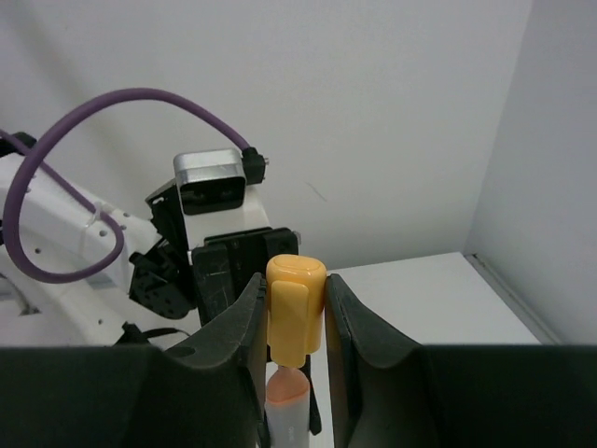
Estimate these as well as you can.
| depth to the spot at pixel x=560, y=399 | 3.1 cm |
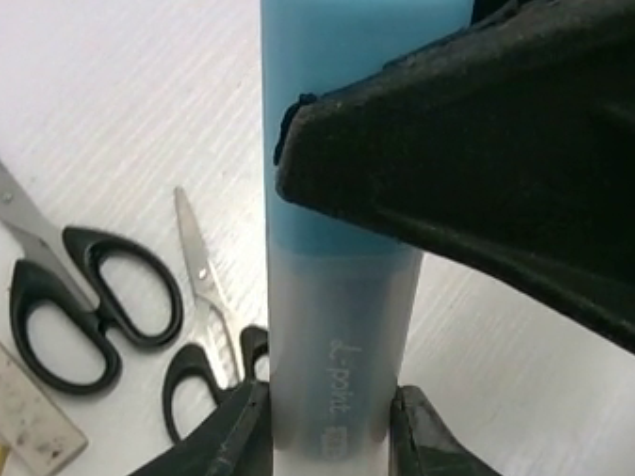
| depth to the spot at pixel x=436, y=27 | 8.2 cm |
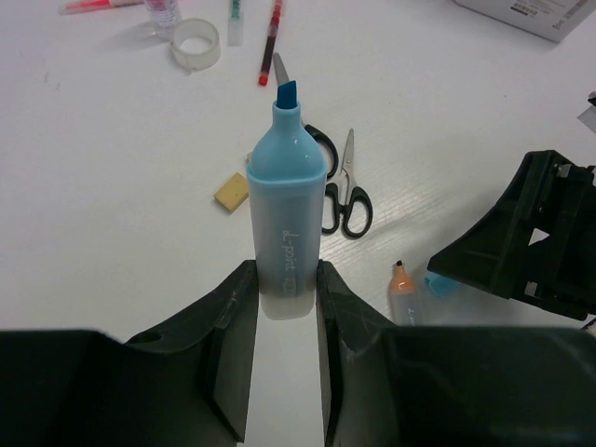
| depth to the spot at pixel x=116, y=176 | 34.1 cm |
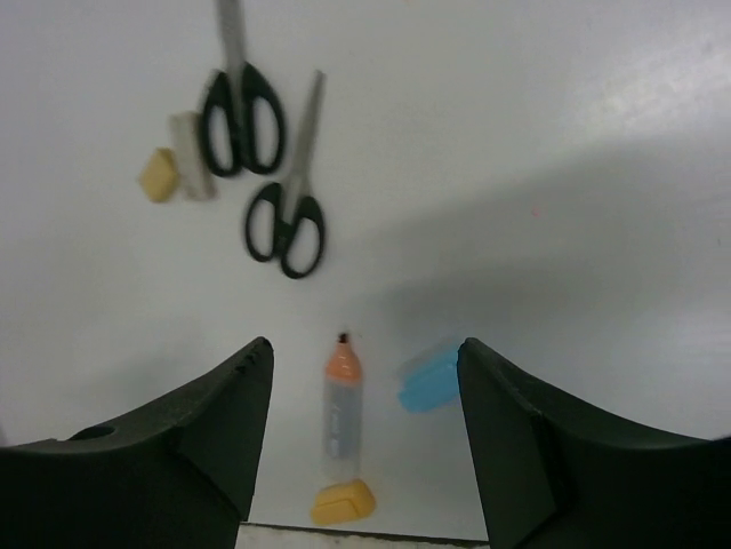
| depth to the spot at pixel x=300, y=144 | 25.0 cm |
